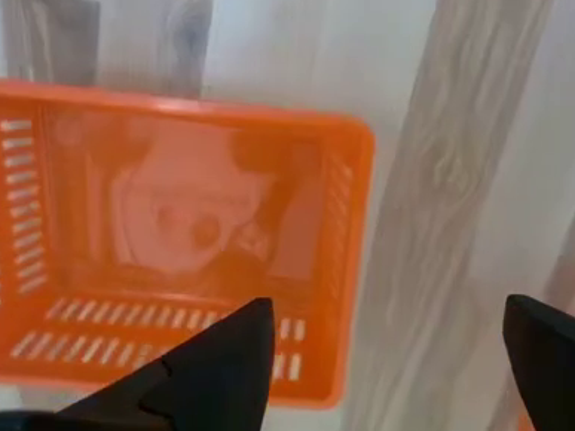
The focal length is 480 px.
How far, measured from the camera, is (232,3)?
0.202 meters

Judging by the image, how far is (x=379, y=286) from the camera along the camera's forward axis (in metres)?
0.233

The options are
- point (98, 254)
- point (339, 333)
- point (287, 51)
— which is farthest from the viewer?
point (98, 254)

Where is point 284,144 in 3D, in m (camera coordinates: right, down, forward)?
(-0.001, -0.031, 0.215)

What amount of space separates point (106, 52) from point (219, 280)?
110mm

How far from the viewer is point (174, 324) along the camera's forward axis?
228 mm

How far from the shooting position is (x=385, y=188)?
0.217 m

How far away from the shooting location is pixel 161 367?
7.4 cm

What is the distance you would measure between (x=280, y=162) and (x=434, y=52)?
8.1cm

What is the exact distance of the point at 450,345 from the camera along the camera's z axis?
239 mm

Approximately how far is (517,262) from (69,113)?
0.704 ft

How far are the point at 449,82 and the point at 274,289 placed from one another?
124 millimetres

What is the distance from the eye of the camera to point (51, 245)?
23.5 cm

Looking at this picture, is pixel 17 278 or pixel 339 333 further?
pixel 17 278

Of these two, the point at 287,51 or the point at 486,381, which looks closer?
the point at 287,51

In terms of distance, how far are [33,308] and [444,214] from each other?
0.191 m

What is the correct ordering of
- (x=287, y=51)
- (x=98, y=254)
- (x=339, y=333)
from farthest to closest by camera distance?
1. (x=98, y=254)
2. (x=287, y=51)
3. (x=339, y=333)

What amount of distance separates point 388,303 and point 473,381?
67 mm

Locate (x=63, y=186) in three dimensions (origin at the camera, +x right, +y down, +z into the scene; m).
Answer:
(-0.100, -0.013, 0.229)

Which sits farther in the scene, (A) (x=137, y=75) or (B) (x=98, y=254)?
(B) (x=98, y=254)

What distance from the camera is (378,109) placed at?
208 millimetres

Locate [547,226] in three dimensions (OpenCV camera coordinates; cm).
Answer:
(12.4, 0.5, 21.5)

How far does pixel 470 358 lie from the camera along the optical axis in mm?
240
